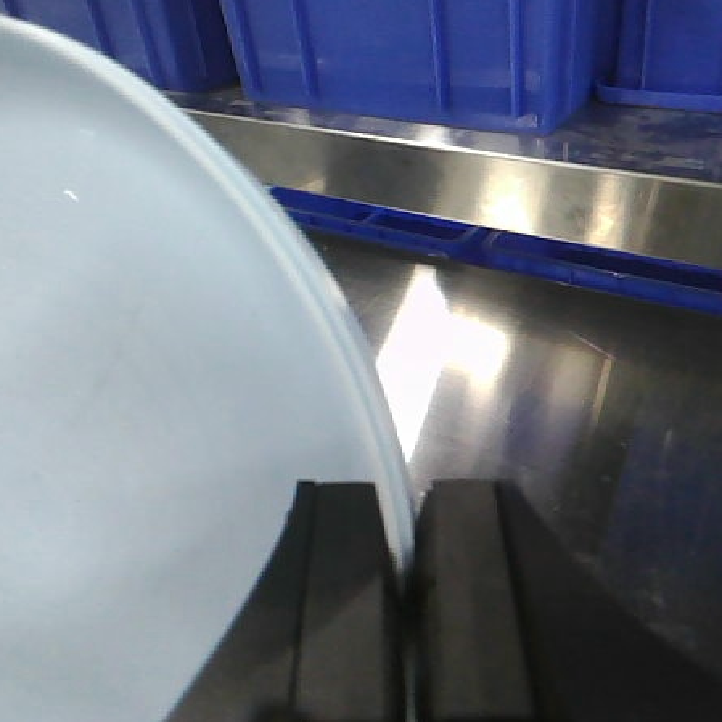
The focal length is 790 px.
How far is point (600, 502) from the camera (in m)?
0.442
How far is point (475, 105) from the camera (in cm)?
60.1
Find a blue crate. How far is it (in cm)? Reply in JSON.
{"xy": [483, 44], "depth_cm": 57.5}
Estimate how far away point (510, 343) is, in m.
0.572
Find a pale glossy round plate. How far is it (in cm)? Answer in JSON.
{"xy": [129, 354], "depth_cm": 15.6}
